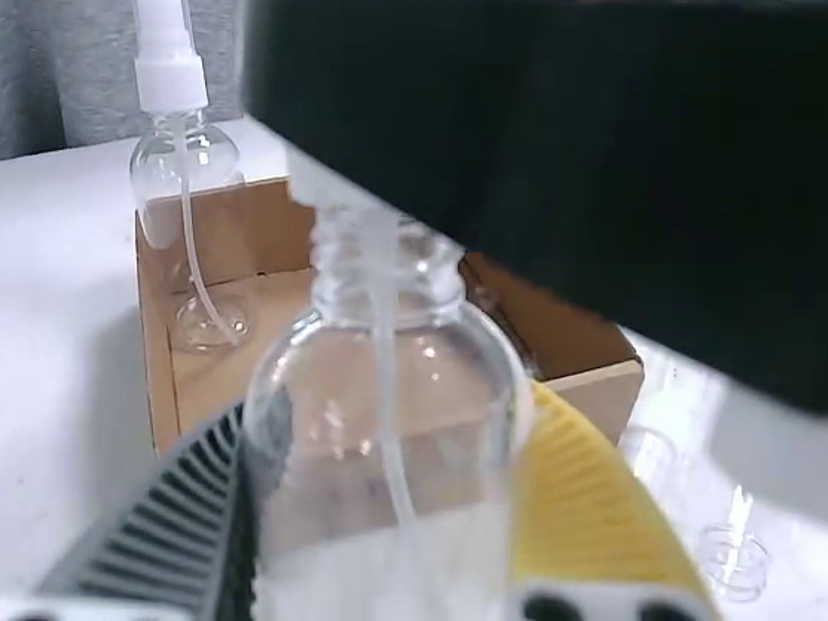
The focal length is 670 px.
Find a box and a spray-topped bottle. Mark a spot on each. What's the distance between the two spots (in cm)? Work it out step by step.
Box: at (251, 231), depth ≈ 33.4 cm
Spray-topped bottle: at (186, 156), depth ≈ 27.0 cm
Difference across the image ≈ 3.1 cm
Depth difference = 33.4 − 27.0 = 6.4 cm
Straight-line distance = √(difference across the image² + depth difference²) = √(3.1² + 6.4²) = 7.1 cm
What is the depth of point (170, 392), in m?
0.267
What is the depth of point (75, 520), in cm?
23.8
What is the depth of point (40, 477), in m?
0.252
